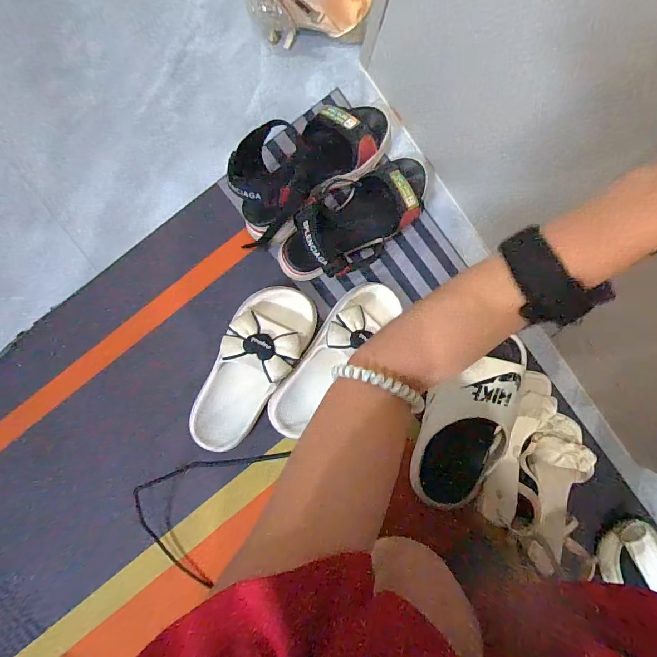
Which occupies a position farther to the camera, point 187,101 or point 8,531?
point 187,101

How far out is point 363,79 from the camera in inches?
20.77

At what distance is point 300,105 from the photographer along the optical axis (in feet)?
1.837

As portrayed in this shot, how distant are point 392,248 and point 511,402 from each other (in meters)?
0.263

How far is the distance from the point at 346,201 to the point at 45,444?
45.2 cm

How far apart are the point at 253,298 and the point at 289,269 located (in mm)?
73

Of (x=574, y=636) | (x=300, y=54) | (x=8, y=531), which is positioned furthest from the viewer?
(x=300, y=54)

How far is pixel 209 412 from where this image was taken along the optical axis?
489 millimetres

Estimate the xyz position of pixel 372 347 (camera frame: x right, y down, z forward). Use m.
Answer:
(0.032, 0.014, 0.274)

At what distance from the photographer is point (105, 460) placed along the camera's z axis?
17.42 inches

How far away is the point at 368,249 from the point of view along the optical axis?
54.1 centimetres

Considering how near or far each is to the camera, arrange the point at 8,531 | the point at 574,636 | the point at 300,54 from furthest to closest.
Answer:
the point at 300,54, the point at 574,636, the point at 8,531

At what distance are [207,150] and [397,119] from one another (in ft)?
0.910

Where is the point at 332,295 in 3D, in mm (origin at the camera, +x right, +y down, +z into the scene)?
(6, -48, 550)

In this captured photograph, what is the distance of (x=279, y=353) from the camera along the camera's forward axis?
1.519 feet

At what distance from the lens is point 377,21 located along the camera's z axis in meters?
0.442

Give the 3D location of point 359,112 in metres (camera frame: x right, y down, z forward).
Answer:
(0.040, -0.283, 0.493)

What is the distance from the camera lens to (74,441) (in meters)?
0.414

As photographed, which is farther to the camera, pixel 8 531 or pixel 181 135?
pixel 181 135

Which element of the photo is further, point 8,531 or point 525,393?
point 525,393

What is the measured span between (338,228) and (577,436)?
47.4cm

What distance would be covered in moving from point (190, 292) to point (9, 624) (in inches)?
15.77

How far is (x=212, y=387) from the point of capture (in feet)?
1.605
